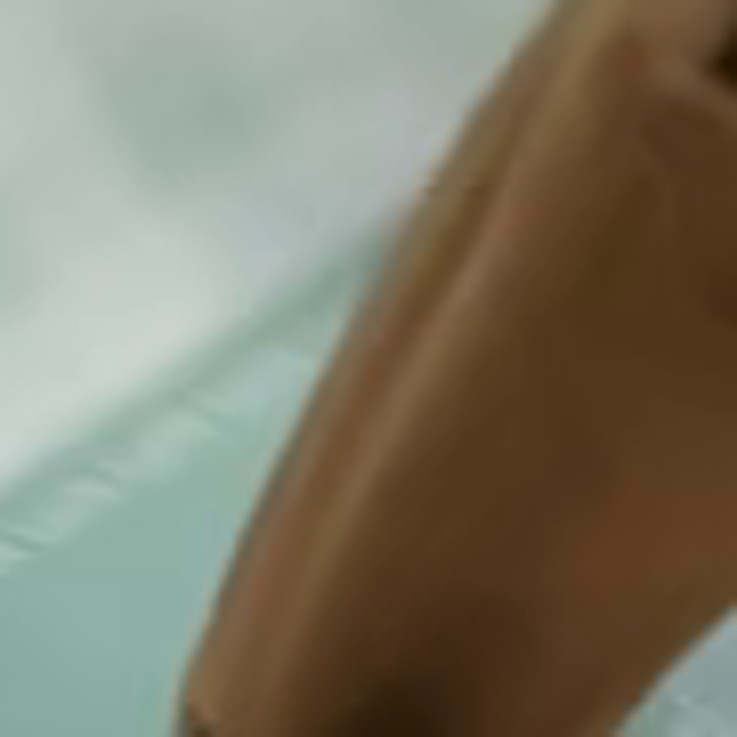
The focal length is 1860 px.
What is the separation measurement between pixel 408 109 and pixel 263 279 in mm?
65

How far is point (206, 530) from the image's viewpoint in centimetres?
54.8

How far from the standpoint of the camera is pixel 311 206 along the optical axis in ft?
1.680

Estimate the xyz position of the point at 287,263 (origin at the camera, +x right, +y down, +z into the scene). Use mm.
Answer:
(-23, -29, 519)

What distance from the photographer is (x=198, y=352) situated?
537 mm

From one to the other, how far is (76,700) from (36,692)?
0.014 m

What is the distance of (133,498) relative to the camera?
0.553 metres

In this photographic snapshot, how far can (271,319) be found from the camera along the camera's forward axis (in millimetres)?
527

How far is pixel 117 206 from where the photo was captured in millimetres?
532

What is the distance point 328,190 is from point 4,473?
0.139m

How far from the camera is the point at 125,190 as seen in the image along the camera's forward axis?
0.530m

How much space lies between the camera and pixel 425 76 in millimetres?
494

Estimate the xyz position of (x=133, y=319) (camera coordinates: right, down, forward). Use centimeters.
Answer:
(-6.9, -1.4, 54.3)

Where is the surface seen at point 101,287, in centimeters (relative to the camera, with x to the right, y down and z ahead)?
(-7.8, -2.4, 54.2)

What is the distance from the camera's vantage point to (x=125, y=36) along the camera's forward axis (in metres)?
0.518
